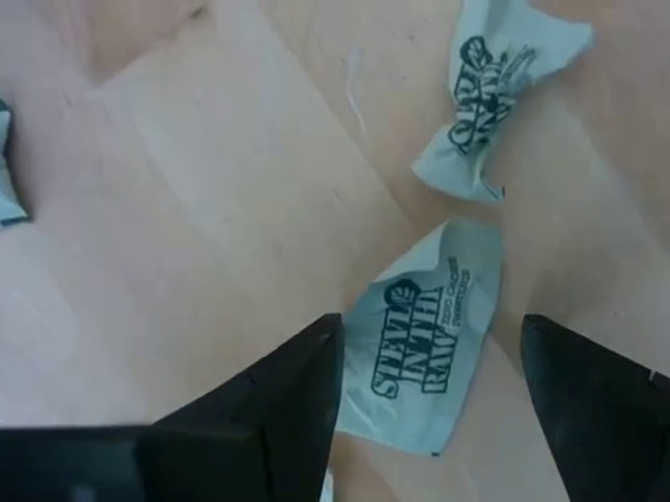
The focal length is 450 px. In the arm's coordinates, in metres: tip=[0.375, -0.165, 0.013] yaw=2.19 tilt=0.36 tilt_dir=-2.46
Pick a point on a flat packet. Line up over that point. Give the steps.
Flat packet: pixel (420, 335)
Where the gripper would land: (434, 334)
Offset right in the image ~ -0.004 m
Offset up in the image ~ 0.000 m
Image right, in the arm's axes = (cos(yaw), sin(yaw)) = (cos(2.19), sin(2.19)) = (-0.580, 0.814)
Image up, in the arm's axes = (-sin(yaw), cos(yaw)) = (-0.814, -0.580)
Move = offset right * image right + offset up * image up = -0.004 * (-0.580, 0.814) + 0.000 * (-0.814, -0.580) = (0.002, -0.003) m
Target = tip + move = (0.375, -0.165) + (0.002, -0.003) = (0.377, -0.168) m
Distance to move = sqrt(0.002**2 + (-0.003)**2) = 0.004 m
Already lined up (within 0.02 m)? 0.004 < 0.02, so yes
